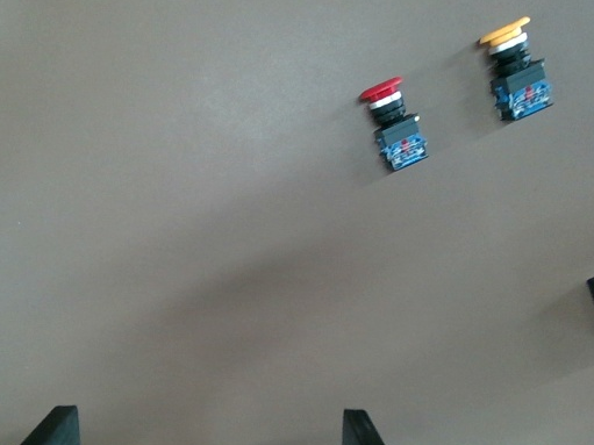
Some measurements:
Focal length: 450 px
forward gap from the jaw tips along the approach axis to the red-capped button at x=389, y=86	0.252 m.
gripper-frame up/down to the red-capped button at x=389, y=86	Up by 0.182 m.
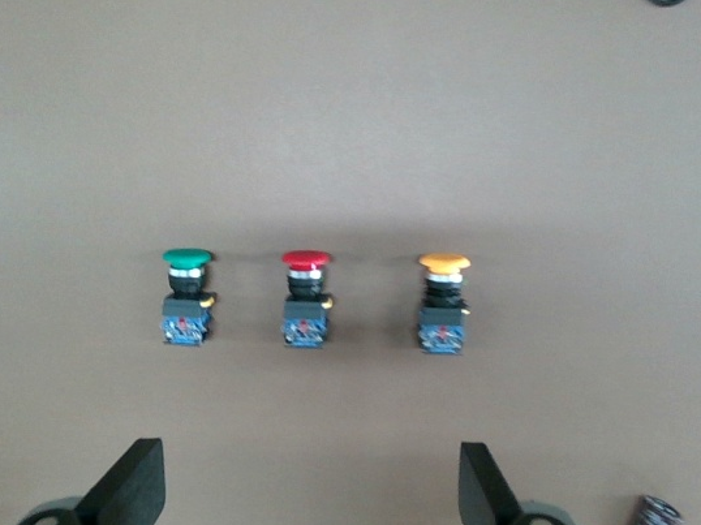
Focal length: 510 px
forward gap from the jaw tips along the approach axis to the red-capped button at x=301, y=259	0.250 m.
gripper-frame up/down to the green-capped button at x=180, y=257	Up by 0.042 m.
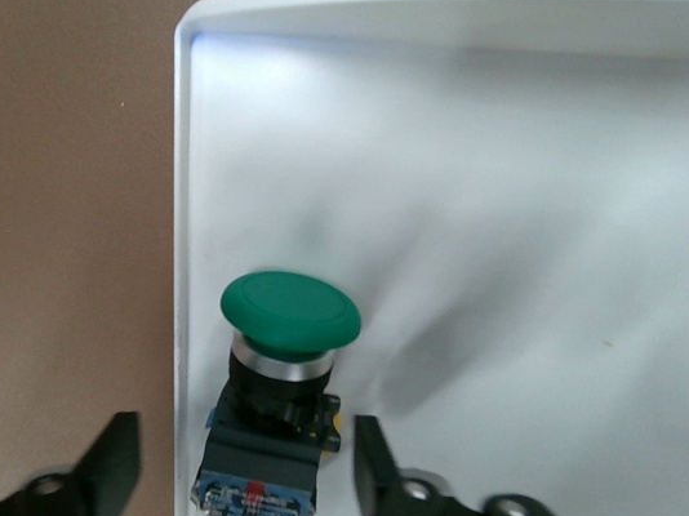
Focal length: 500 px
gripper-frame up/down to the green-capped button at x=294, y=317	Up by 0.044 m.
